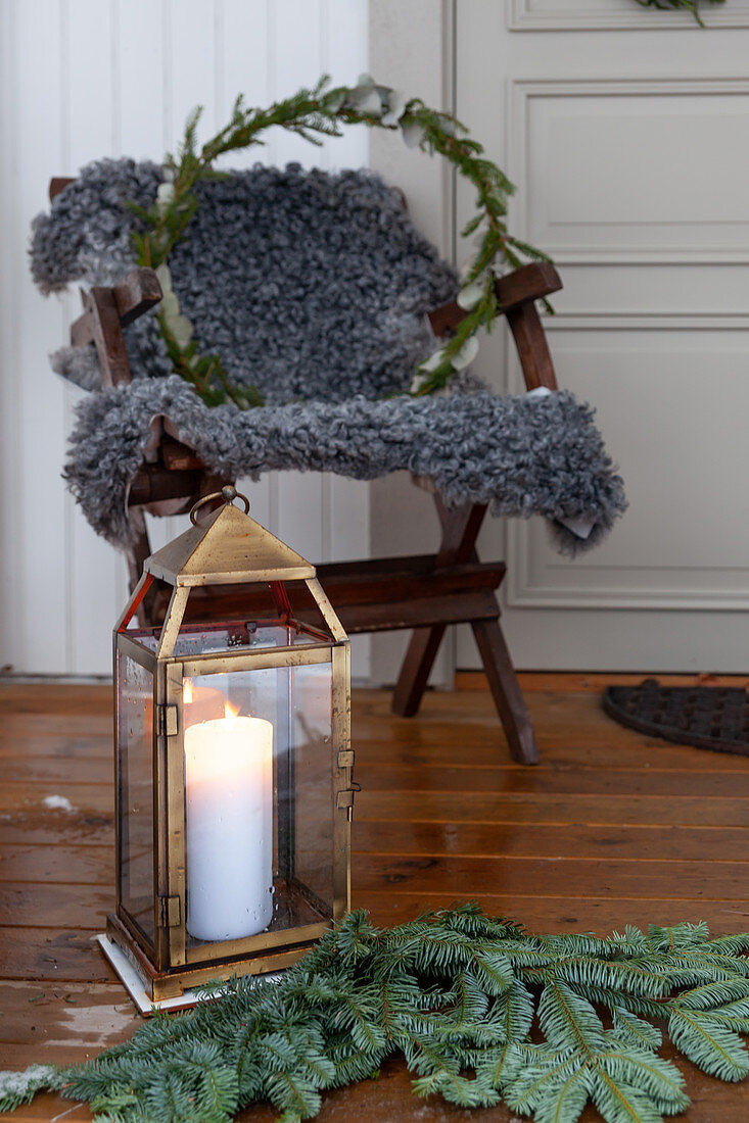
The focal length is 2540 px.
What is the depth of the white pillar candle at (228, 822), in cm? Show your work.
Opposite edges: (226, 701), (228, 939)
True size ≈ 20.2 cm
Apparent size = √((228 - 226)² + (939 - 701)²) = 238 px
Distance = focal length × true size / apparent size = 2540 × 20.2 / 238 = 215.6 cm
